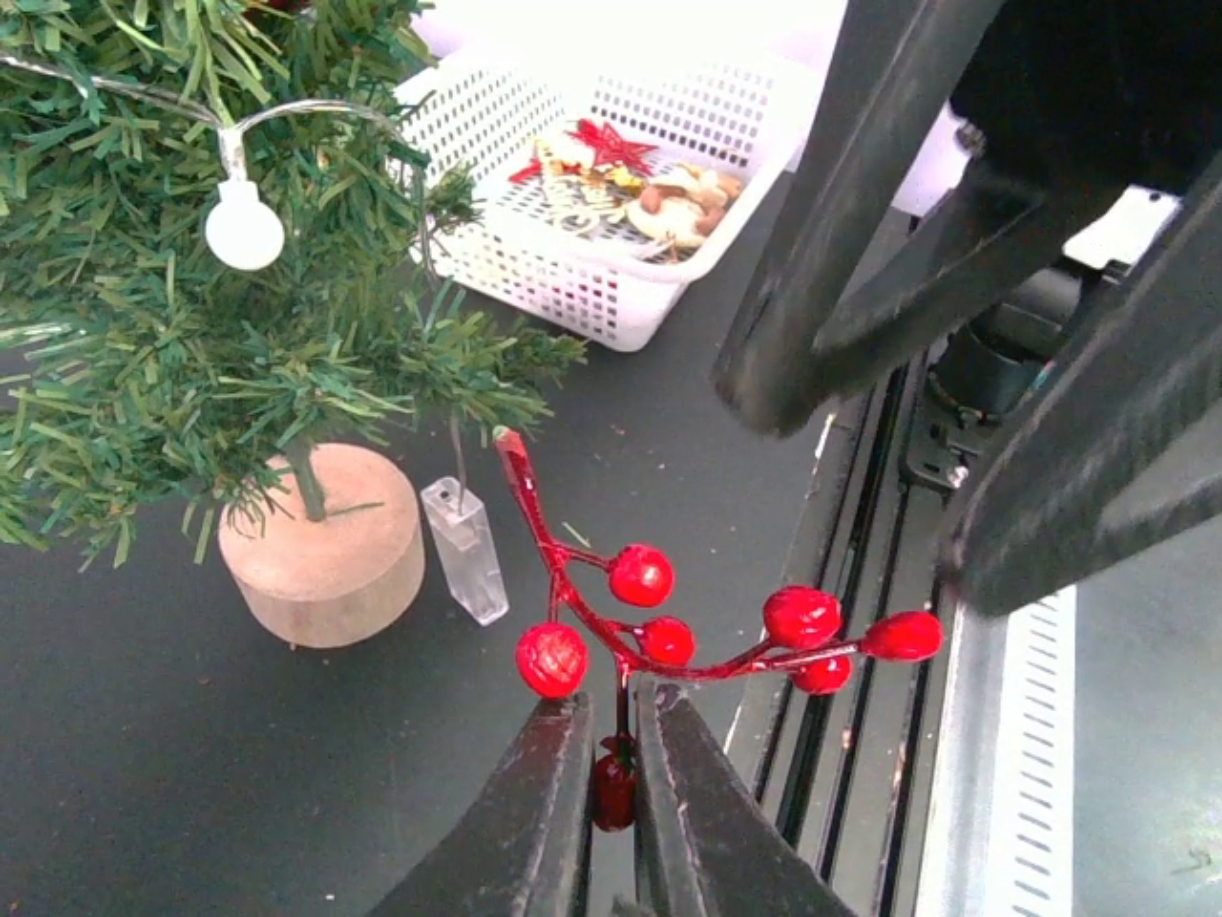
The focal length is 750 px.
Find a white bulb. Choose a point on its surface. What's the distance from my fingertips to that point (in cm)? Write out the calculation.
Where the fingertips would meet: pixel (618, 724), depth ≈ 9.6 cm
White bulb: pixel (243, 230), depth ≈ 15.9 cm
Forward = object depth - fingertip depth = 15.9 - 9.6 = 6.3 cm
Right of the fingertips ≈ -8.0 cm
Down from the fingertips ≈ -8.3 cm
Straight-line distance = sqrt(forward^2 + right^2 + down^2) = sqrt(6.3^2 + (-8.0)^2 + (-8.3)^2) = 13.1 cm
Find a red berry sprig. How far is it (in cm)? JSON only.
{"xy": [804, 619], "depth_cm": 9.2}
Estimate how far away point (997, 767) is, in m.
0.386
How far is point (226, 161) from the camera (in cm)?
15.6
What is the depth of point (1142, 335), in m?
0.063
